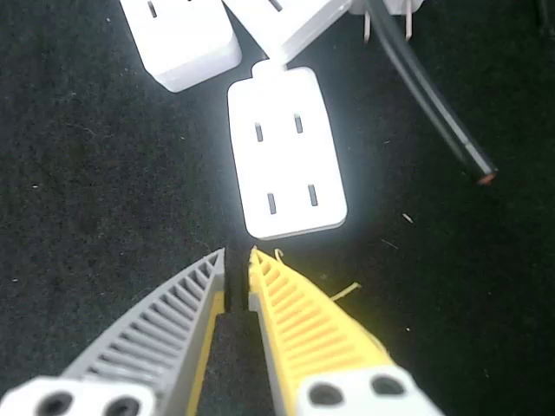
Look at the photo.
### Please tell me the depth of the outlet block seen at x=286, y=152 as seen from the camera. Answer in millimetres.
140 millimetres, roughly.

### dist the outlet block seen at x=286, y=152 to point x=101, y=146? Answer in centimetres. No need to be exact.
About 8 centimetres.

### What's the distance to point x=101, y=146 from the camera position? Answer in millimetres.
165 millimetres or so.

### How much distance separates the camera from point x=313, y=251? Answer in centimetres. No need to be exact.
About 15 centimetres from the camera.

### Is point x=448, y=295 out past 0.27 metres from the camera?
no

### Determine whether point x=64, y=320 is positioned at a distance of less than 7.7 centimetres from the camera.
no

